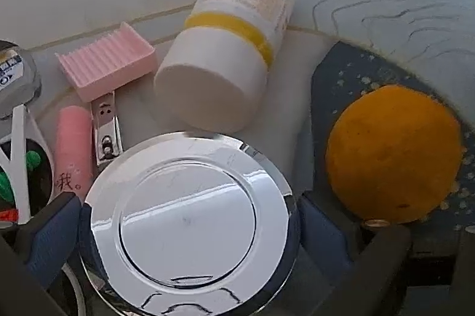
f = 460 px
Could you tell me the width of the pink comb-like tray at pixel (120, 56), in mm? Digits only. 44
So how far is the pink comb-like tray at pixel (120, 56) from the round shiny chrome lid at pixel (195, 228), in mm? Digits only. 114
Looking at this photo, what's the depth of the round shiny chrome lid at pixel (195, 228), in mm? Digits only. 139
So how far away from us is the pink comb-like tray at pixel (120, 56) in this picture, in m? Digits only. 0.229
